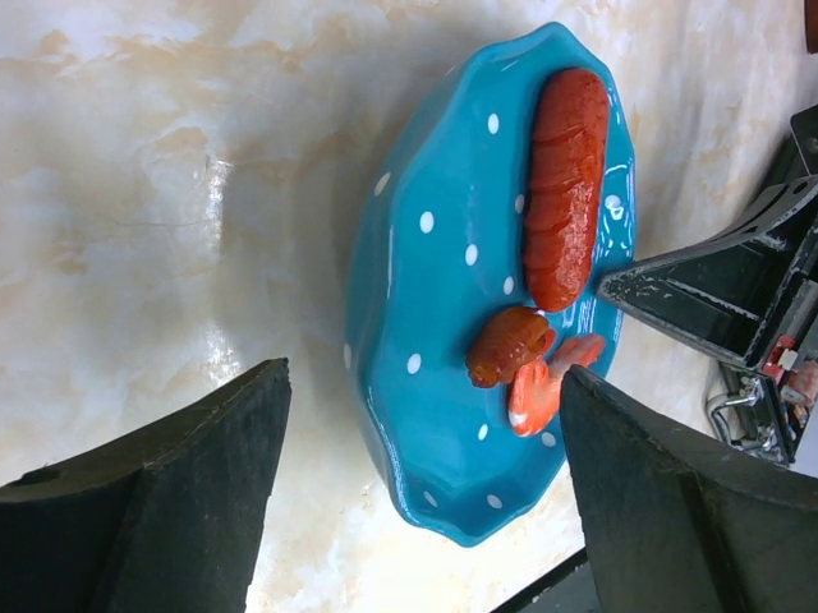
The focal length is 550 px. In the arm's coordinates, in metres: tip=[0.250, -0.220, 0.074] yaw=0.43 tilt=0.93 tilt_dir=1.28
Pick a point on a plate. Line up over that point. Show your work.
Plate: pixel (468, 475)
Going straight down, the gripper lands at: (375, 361)
Offset right in the image ≈ 0.059 m
Offset up in the image ≈ -0.066 m
Image right, in the arm's axes = (cos(yaw), sin(yaw)) = (cos(0.43), sin(0.43)) = (0.909, 0.417)
Image up, in the arm's axes = (-sin(yaw), cos(yaw)) = (-0.417, 0.909)
Move = offset right · image right + offset up · image up = 0.059 · (0.909, 0.417) + (-0.066) · (-0.417, 0.909) = (0.081, -0.035) m
Goal = tip + move = (0.250, -0.220) + (0.081, -0.035) = (0.331, -0.255) m
Length of the move = √(0.081² + (-0.035)²) = 0.088 m
Lined up before the move (within 0.02 m)? 0.088 ≥ 0.02, so no
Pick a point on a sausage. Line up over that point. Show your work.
Sausage: pixel (574, 102)
Going straight down, the gripper lands at: (375, 361)
Offset right in the image ≈ 0.093 m
Offset up in the image ≈ 0.081 m
Image right, in the arm's axes = (cos(yaw), sin(yaw)) = (cos(0.43), sin(0.43)) = (0.909, 0.417)
Image up, in the arm's axes = (-sin(yaw), cos(yaw)) = (-0.417, 0.909)
Move = offset right · image right + offset up · image up = 0.093 · (0.909, 0.417) + 0.081 · (-0.417, 0.909) = (0.051, 0.112) m
Goal = tip + move = (0.250, -0.220) + (0.051, 0.112) = (0.301, -0.108) m
Length of the move = √(0.051² + 0.112²) = 0.123 m
Lined up before the move (within 0.02 m)? 0.123 ≥ 0.02, so no
